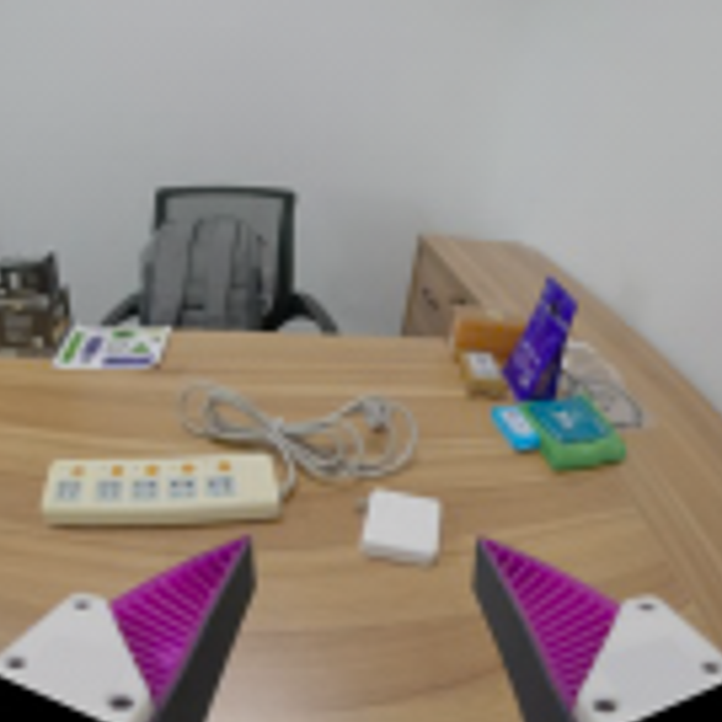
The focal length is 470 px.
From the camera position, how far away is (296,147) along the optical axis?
166.7 cm

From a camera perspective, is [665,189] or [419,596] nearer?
[419,596]

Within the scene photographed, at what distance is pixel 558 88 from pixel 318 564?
1.721 m

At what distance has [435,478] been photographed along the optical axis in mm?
569

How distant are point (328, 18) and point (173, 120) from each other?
0.704 meters

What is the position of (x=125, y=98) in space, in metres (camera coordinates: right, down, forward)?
(-0.903, -1.002, 1.409)

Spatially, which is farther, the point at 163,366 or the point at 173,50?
the point at 173,50

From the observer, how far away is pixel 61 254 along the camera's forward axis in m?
1.640

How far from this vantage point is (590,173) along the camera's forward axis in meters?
1.297

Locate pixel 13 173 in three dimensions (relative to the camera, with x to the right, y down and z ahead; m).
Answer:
(-1.450, -0.783, 1.408)

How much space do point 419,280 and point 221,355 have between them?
0.934 metres

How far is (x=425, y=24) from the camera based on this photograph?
147.9cm

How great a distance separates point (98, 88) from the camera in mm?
1352

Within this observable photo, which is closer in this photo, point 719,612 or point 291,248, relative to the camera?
point 719,612

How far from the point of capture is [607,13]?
3.430 ft

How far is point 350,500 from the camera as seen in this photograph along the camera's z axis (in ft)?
1.709

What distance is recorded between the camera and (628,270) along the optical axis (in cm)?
117.3

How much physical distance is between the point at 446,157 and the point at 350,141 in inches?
16.06

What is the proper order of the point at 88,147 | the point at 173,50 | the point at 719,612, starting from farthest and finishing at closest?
the point at 88,147 > the point at 173,50 > the point at 719,612

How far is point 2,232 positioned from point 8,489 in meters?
1.721

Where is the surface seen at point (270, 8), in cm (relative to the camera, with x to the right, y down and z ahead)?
(-34.6, -132.0, 134.8)

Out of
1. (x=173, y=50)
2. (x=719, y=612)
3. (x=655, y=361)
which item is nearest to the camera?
(x=719, y=612)

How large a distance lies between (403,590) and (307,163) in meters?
1.646
